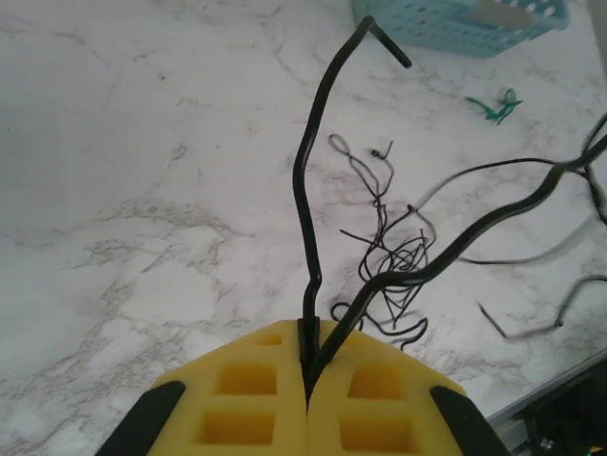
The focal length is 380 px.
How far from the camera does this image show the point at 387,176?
1.122ft

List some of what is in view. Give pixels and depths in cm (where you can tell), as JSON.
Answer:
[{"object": "knot", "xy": [396, 256], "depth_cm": 33.4}, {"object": "small green wire", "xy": [493, 114]}, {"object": "blue basket", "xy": [459, 21], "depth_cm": 33.4}]

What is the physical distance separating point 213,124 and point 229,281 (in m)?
0.114

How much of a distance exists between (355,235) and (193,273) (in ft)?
0.446

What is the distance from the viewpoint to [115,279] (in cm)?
23.2

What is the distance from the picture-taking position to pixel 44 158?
0.733 feet

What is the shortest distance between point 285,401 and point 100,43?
10.76 inches

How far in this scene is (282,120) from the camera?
0.301 m

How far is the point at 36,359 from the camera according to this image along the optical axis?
0.684 feet

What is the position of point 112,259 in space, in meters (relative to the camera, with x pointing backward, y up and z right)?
(-0.233, -0.020, -0.119)

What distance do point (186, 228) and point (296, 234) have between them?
0.083 meters

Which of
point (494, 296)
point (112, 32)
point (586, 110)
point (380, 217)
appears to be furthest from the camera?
point (586, 110)

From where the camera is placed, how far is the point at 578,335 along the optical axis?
0.441 metres

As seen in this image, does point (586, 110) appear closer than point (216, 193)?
No

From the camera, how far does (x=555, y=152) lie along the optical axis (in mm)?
473

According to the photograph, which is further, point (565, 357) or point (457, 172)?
point (565, 357)

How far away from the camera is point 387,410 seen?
0.059 m

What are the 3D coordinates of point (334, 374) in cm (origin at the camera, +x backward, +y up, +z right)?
(-6.8, -2.7, 0.6)
